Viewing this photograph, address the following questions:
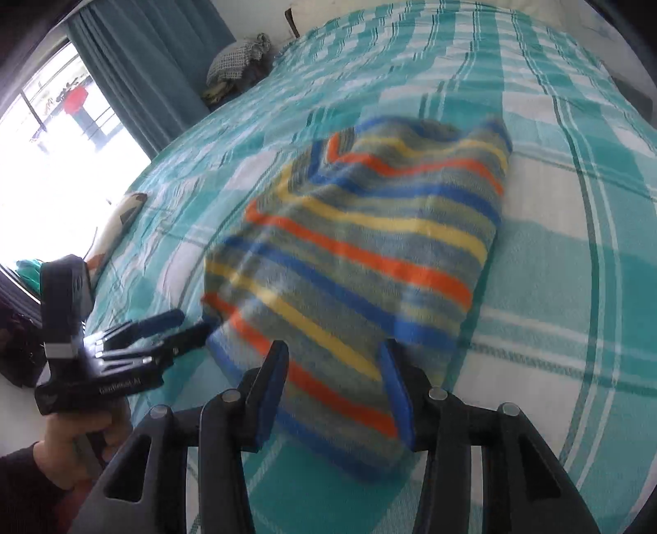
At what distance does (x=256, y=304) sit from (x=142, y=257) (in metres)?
0.330

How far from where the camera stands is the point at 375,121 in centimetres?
19.5

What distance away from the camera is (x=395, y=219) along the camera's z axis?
13.7cm

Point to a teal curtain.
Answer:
(151, 61)

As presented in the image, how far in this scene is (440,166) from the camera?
0.140m

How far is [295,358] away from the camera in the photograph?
0.427 ft

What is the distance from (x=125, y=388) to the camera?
0.363 ft

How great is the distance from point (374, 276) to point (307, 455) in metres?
0.102

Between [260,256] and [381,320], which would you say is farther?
[260,256]

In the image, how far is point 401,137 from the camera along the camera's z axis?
17.6 cm

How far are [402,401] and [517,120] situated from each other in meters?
0.276

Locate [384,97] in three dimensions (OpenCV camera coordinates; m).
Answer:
(0.071, -0.241, 0.260)

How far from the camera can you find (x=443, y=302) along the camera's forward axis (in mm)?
106

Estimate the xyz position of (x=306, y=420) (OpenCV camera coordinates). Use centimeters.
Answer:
(-1.2, 7.1, 11.7)

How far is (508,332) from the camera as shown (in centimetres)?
9.9

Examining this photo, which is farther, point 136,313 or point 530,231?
point 136,313

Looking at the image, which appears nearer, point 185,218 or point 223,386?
point 223,386

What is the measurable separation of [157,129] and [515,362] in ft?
7.334

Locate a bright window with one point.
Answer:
(61, 143)
